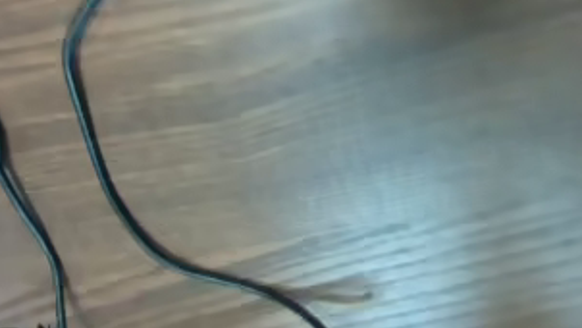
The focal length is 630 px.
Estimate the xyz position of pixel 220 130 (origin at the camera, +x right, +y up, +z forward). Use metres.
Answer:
(-0.033, 0.016, 0.305)

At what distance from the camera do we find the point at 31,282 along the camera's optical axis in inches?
14.92

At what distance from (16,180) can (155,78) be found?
105 millimetres

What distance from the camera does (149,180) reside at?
32.8cm

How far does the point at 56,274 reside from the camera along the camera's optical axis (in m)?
0.370

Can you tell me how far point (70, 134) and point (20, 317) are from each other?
0.136 metres

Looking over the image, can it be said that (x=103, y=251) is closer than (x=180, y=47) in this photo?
No

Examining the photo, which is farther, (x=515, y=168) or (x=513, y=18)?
(x=515, y=168)

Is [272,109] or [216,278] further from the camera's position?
[216,278]

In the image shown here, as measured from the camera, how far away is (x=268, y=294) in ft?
1.135

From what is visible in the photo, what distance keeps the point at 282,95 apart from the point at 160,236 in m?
0.109

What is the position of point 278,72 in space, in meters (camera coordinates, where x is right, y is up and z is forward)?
(-0.005, 0.042, 0.284)

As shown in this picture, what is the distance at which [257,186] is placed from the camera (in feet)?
1.034

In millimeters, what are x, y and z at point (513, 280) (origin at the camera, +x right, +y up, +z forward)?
(113, -59, 309)

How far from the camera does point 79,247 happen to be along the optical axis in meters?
0.359

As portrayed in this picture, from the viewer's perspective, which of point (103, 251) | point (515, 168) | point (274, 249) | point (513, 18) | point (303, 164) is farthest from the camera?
point (103, 251)

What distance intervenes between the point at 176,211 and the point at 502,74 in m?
0.177

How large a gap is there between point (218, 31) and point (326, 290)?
147mm

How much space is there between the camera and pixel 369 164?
0.296 metres

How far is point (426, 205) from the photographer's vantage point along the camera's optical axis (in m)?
0.300

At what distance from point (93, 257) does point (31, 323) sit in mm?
72

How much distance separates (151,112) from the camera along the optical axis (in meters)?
0.308

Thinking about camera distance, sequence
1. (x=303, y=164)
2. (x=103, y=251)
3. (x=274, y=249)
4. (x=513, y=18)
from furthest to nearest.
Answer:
(x=103, y=251) > (x=274, y=249) > (x=303, y=164) > (x=513, y=18)
